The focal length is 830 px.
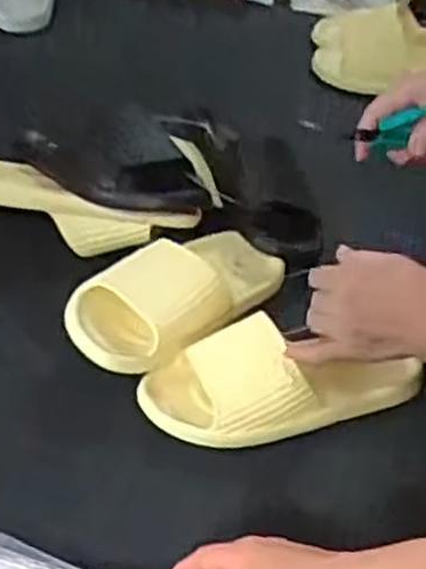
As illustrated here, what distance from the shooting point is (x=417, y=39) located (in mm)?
1280

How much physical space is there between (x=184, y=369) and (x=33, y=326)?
128mm

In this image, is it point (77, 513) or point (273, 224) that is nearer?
point (77, 513)

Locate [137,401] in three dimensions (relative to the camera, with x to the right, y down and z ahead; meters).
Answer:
(-0.062, 0.098, 0.686)

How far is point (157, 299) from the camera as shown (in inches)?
29.01

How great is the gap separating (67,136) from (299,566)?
1204 millimetres

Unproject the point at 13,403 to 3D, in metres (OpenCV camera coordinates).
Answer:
(-0.159, 0.097, 0.667)

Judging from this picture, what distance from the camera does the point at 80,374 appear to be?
684 mm

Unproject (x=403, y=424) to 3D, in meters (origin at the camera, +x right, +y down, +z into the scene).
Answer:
(0.162, 0.119, 0.682)

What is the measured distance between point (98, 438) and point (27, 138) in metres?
0.99

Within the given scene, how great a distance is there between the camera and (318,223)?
0.88 metres

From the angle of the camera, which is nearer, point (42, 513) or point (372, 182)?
point (42, 513)

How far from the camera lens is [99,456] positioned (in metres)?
0.67

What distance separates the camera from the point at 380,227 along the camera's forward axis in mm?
880

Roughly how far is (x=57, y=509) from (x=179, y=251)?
0.25m

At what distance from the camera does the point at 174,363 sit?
70.2 cm

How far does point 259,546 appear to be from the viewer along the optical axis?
469mm

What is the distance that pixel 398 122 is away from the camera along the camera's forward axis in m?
0.76

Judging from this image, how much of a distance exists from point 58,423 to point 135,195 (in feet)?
0.81

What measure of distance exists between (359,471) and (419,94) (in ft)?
1.29
